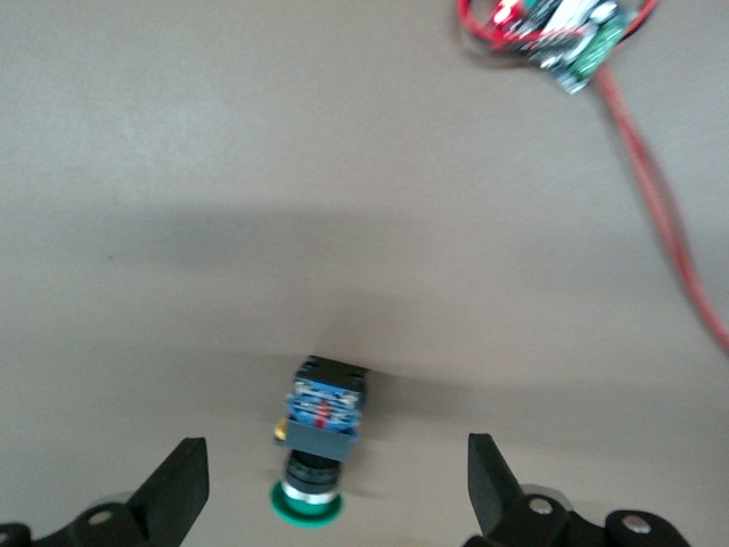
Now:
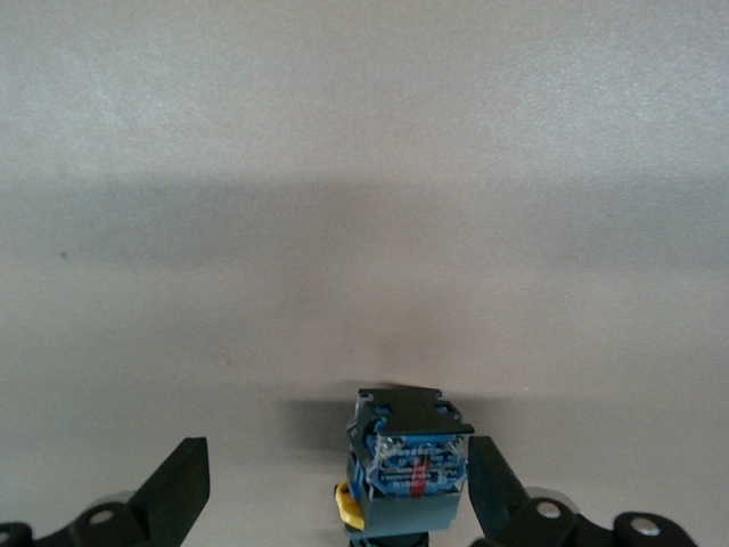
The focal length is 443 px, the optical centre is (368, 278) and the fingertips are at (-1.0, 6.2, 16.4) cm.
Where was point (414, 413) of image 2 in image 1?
[331, 372]
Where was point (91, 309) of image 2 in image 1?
[125, 297]
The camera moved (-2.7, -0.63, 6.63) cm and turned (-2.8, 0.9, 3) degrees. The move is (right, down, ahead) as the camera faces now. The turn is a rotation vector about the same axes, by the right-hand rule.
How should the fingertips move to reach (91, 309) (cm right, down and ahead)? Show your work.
Match in image 1: (125, 297)
Lens distortion: small
Corrected for the turn = (125, 297) rotated by (2.8, -0.9, -3) degrees = (117, 288)
Disparity in x = 117 - 91 = 26 px
Pixels from centre = 117 - 368 = -251 px
Depth = (focal length * move right - pixels from centre * move ahead) / disparity = (443 * (-2.7) - (-251) * 6.63) / 26 = (-1196.1 - (-1664.13)) / 26 = 468.03 / 26 = 18.0 cm
Right of the camera = (x - centre x) * depth / focal length = (91 - 368) * 18.0 / 443 = -11.3 cm
Down from the camera = (y - centre y) * depth / focal length = (309 - 278) * 18.0 / 443 = 1.3 cm
Offset = (right, down, depth) - fingertips = (-11.3, 1.3, 18.0) - (-1.0, 6.2, 16.4) = (-10.3, -4.9, 1.6) cm
Between the fingers? no
